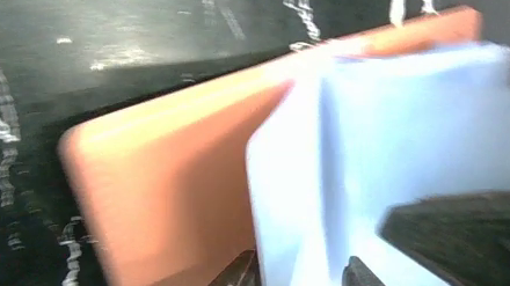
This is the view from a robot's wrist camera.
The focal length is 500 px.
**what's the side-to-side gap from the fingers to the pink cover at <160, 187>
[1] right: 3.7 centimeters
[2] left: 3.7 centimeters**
2

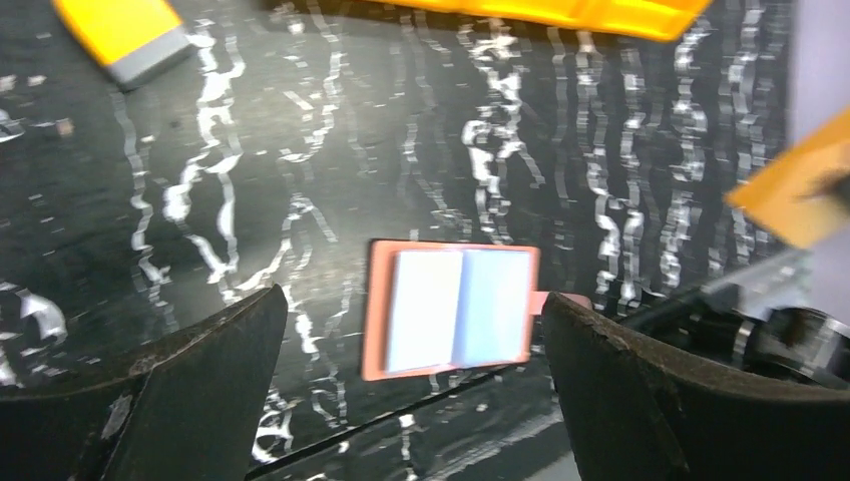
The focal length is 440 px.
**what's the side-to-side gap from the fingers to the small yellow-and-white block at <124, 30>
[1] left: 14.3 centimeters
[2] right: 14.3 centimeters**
1

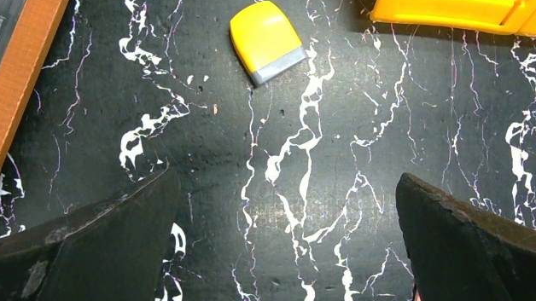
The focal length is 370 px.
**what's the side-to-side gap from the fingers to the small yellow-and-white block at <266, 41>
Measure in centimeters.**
left: 1.5 centimeters

